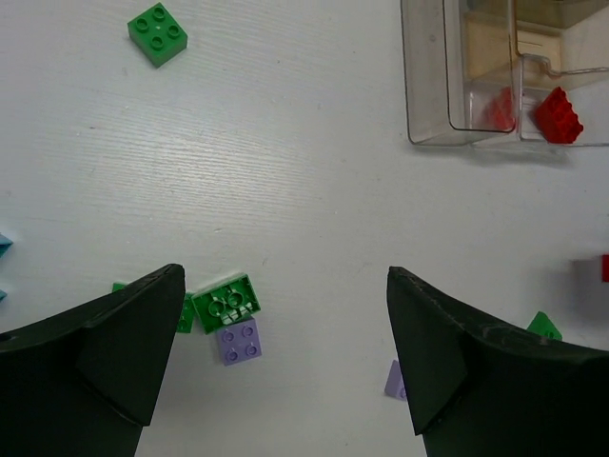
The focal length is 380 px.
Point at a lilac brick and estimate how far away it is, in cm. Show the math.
Position in the image: (238, 338)
Edge pixels: (220, 348), (258, 336)
Apparent span = sqrt((258 - 220)^2 + (348 - 336)^2) = 40 px
Physical span: about 3.2 cm
Distance from the camera = focal length * physical span / apparent span = 380 * 3.2 / 40 = 30.4 cm
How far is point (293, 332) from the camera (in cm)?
33.6
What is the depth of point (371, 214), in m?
0.36
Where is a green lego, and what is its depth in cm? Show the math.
Position in the image: (155, 30)
Edge pixels: (140, 48), (174, 20)
Apparent span = sqrt((174 - 140)^2 + (48 - 20)^2) = 44 px
Physical span: about 3.4 cm
Distance from the camera = focal length * physical span / apparent span = 380 * 3.4 / 44 = 29.4 cm
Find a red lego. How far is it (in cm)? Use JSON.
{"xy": [559, 124], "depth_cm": 41.7}
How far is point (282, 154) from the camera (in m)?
0.34
